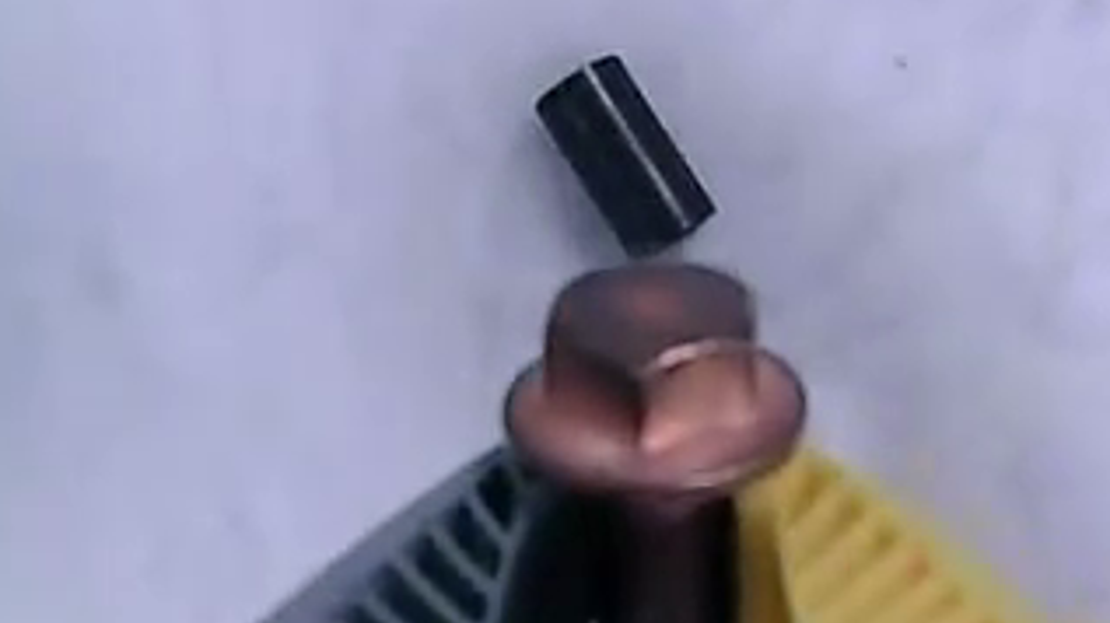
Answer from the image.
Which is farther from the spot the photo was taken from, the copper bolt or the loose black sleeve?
The loose black sleeve.
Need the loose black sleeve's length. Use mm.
35 millimetres.
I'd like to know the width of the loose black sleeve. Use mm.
17 millimetres.
